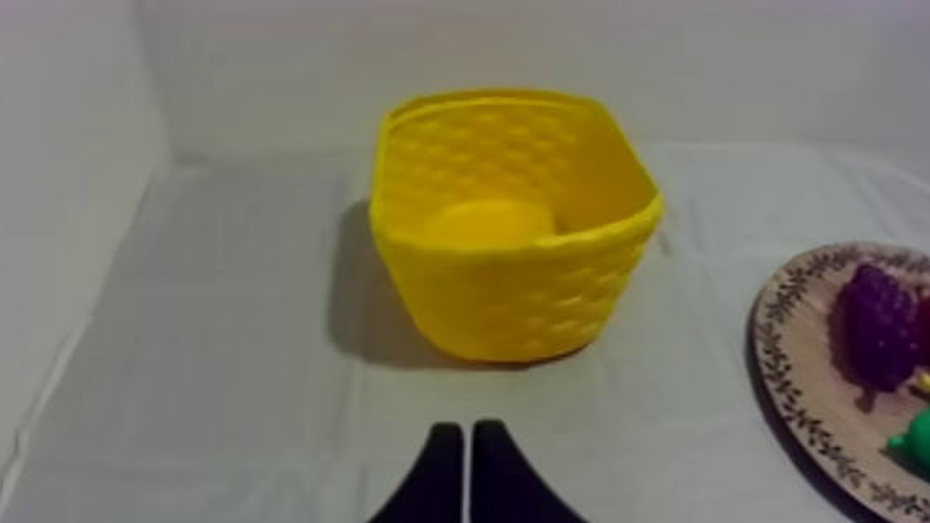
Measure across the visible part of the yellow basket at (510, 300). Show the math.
Physical span ≈ 17.6 cm
Edge pixels: (372, 226), (654, 226)
Apparent span = 654 - 372 = 282 px
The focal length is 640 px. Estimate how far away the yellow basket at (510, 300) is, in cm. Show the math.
Distance = focal length · physical span / apparent span = 640 · 17.6 / 282 = 39.9 cm
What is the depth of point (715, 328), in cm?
46.2
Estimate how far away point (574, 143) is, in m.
0.541
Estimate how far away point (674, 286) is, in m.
0.500
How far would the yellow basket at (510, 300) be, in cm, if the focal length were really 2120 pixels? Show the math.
Distance = focal length · physical span / apparent span = 2120 · 17.6 / 282 = 132.3 cm
